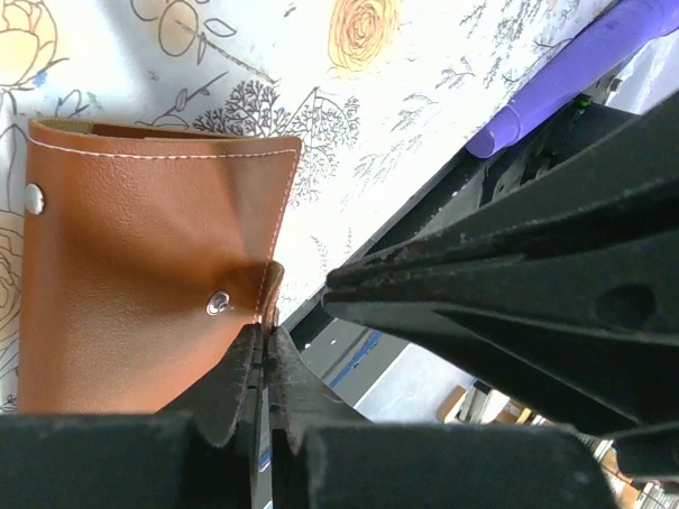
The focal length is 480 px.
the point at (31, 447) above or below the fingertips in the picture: below
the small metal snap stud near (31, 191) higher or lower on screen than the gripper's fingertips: higher
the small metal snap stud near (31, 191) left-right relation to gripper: left
